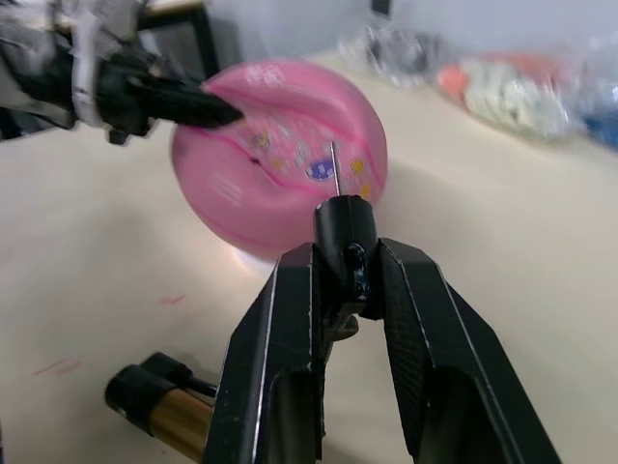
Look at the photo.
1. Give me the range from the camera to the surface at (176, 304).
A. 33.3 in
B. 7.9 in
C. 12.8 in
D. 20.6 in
C
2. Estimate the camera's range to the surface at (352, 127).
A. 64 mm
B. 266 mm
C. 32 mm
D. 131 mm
B
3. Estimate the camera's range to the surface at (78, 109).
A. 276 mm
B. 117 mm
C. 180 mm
A
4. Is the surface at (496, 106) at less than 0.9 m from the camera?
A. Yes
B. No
A
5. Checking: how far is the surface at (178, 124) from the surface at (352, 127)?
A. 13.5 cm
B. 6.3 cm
A
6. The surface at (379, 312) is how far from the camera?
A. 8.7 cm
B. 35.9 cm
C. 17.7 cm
A
